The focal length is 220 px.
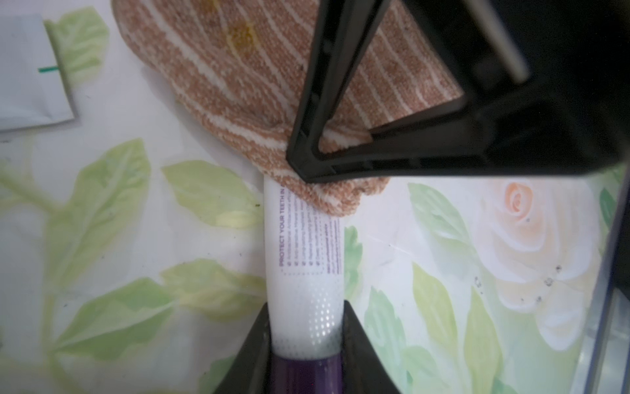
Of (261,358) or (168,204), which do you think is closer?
(261,358)

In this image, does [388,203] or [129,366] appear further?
[388,203]

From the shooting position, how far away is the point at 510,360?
0.125m

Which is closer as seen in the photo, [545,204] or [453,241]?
[453,241]

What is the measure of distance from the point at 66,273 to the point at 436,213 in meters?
0.175

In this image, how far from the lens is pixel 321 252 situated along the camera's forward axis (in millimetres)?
86

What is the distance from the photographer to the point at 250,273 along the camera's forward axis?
0.097 meters

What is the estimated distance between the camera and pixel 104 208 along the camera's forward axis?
88mm

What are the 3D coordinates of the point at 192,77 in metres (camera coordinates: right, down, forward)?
(-0.047, -0.042, 0.087)

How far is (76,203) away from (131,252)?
0.028 m

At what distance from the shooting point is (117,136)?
9.5 cm

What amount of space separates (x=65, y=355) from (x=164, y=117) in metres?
0.091

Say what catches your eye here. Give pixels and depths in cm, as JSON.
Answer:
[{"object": "white plastic toothpaste tube", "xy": [303, 266], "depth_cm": 8.3}, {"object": "floral-printed table mat", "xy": [102, 221], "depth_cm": 8.7}]

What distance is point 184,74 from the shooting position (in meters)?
0.087

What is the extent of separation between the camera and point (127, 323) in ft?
0.271

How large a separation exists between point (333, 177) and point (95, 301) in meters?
0.099

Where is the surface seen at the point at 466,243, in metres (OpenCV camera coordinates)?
(0.095, 0.029, 0.135)

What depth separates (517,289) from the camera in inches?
5.42
